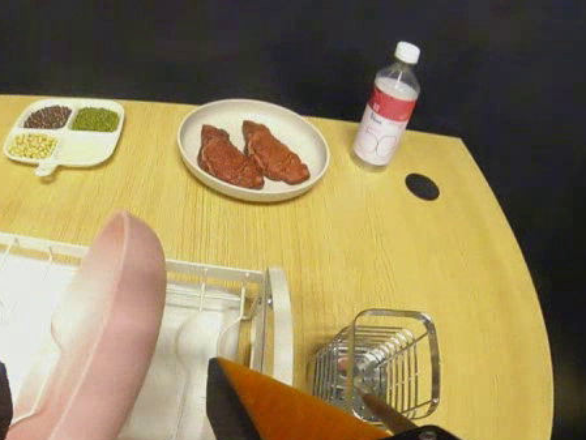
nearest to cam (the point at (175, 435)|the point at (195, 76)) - The point at (175, 435).
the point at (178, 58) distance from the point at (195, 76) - 4.3 centimetres.
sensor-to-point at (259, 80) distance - 63.8 centimetres.
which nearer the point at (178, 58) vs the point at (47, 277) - The point at (47, 277).
